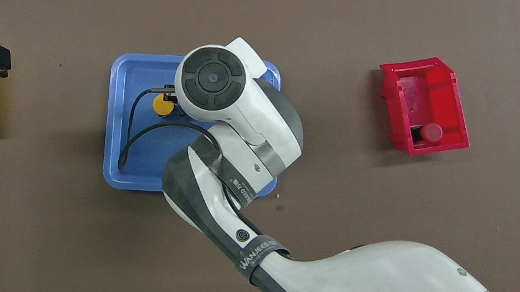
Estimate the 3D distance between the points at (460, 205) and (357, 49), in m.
0.368
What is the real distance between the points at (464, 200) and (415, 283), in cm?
60.5
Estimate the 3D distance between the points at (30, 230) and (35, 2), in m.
0.460
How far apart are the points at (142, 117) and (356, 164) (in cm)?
43.5
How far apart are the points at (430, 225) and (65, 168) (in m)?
0.724
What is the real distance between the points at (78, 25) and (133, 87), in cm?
17.6
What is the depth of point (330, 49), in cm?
87.2
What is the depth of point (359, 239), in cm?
82.3
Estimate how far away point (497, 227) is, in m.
0.834
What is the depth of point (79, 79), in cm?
86.7
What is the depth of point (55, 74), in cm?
86.6
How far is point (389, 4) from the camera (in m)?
0.879
